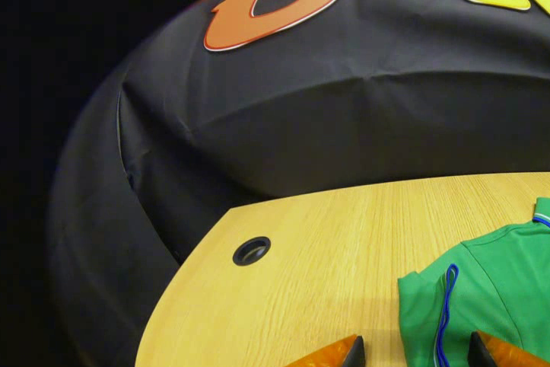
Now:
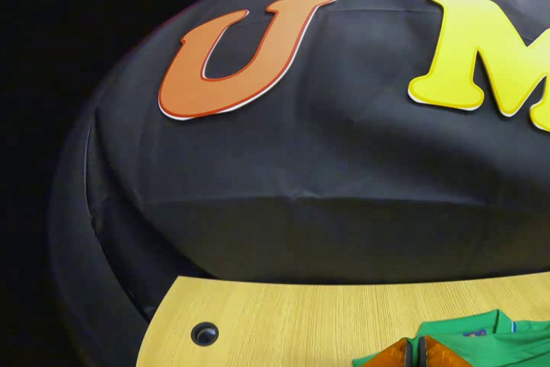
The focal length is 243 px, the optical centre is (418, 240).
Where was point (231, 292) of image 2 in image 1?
[292, 206]
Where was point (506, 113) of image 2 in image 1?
out of view
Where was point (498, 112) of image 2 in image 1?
[547, 14]
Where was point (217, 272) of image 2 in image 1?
[278, 191]
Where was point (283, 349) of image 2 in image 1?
[358, 243]
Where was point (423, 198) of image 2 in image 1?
[507, 73]
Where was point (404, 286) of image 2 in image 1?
[502, 178]
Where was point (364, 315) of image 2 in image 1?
[465, 201]
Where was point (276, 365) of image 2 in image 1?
[346, 262]
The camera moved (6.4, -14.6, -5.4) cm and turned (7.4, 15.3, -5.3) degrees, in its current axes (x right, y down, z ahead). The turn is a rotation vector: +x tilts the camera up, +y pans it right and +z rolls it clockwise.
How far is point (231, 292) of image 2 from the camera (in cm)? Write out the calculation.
In image 1: (292, 206)
Lens distortion: too large to triangulate
Depth by eye ≈ 33.1 cm
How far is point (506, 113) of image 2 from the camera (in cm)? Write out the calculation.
In image 1: out of view, so can't triangulate
Depth by eye ≈ 30.6 cm
